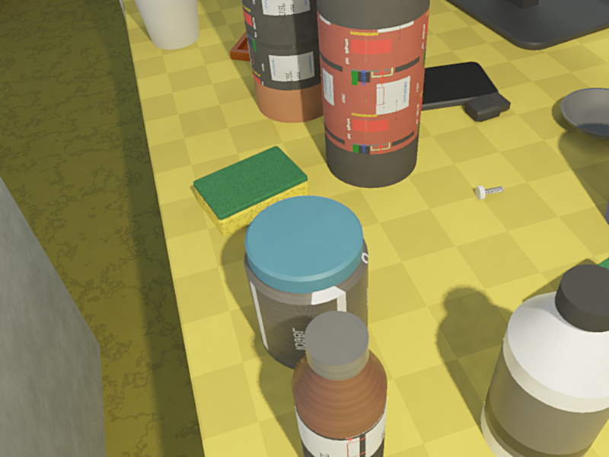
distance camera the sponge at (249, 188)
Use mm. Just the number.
506
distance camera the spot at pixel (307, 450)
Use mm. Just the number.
320
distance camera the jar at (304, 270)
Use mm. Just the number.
335
